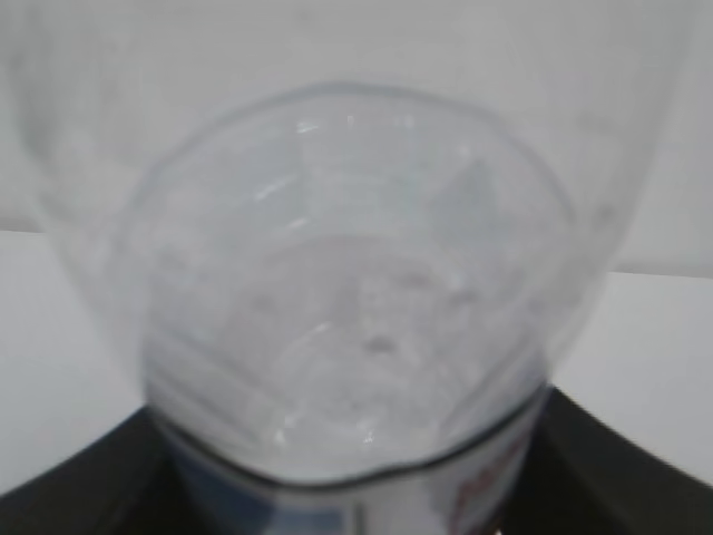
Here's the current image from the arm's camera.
In camera coordinates, the spot at (673, 353) has a depth of 36.5 cm.
The distance between the lens and the spot at (152, 62) is 39.9 cm.
Along the optical axis, the spot at (588, 144) is offset behind the spot at (592, 397) by 6.8 cm.
The distance from the camera to the spot at (545, 140) is 40.8 cm.
